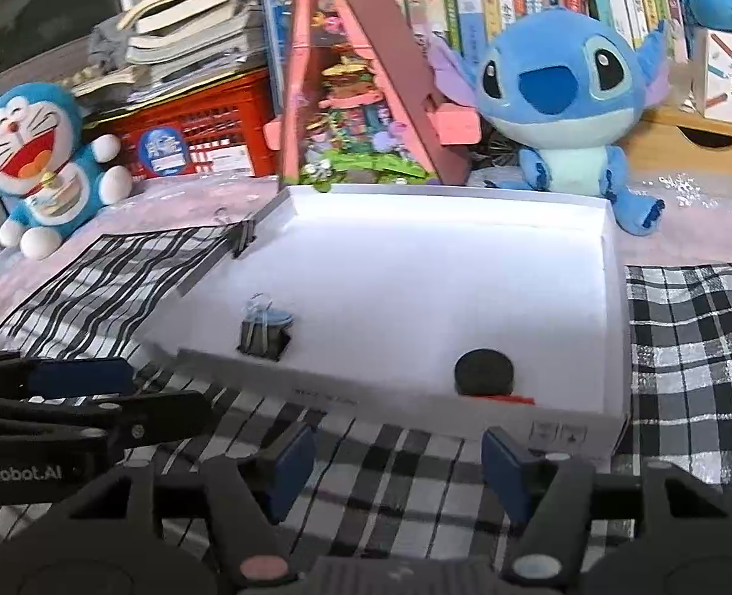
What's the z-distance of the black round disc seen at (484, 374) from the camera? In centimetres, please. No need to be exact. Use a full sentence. From the viewpoint of this photo, the black round disc seen at (484, 374) is 25 cm away.
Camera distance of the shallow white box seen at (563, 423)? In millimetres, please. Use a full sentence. The shallow white box seen at (563, 423) lies at roughly 193 mm from the camera.
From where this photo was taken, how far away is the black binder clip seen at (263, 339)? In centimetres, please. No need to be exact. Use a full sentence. Seen from the camera, the black binder clip seen at (263, 339) lies at a depth of 30 cm.
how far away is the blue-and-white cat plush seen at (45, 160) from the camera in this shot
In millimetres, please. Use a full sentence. The depth of the blue-and-white cat plush seen at (45, 160) is 510 mm.
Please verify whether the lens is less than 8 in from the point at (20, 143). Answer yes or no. no
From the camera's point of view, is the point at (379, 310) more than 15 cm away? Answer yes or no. yes
